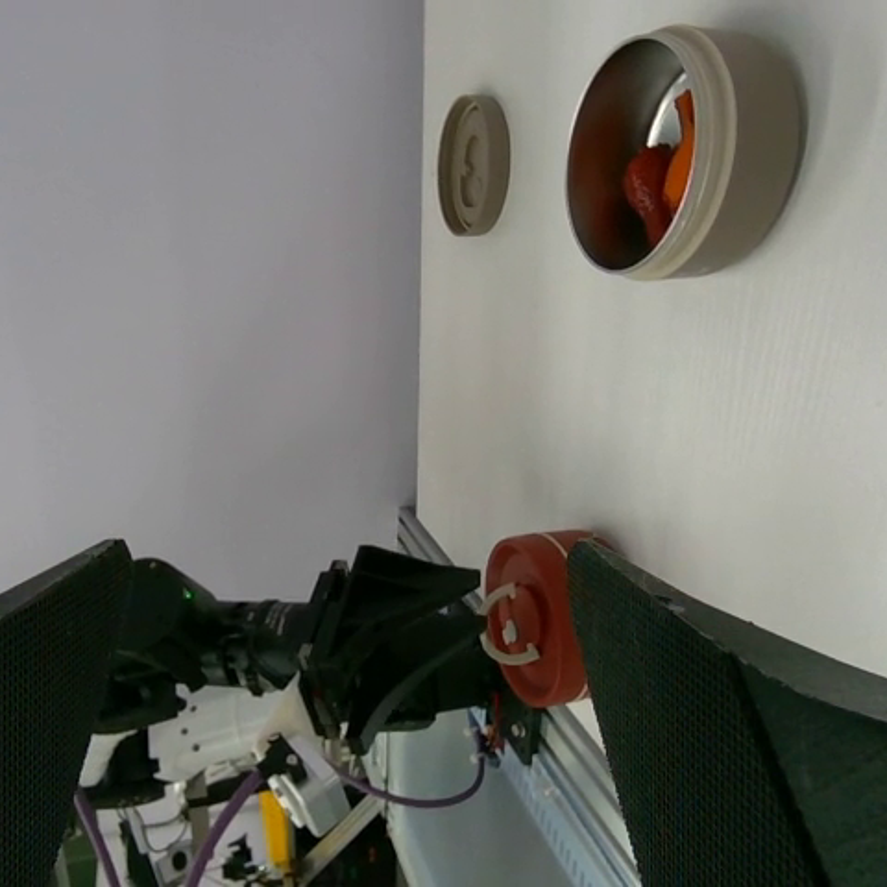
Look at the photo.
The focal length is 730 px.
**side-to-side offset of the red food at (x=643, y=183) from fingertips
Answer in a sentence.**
The lateral move that lines the hand up with the red food at (x=643, y=183) is 15.4 cm right.

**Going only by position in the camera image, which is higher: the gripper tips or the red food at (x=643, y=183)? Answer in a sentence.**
The red food at (x=643, y=183) is higher in the camera image.

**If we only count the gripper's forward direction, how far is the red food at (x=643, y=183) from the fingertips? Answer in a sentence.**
Projected onto the approach axis, the distance from the fingertips to the red food at (x=643, y=183) comes to 27.2 cm.

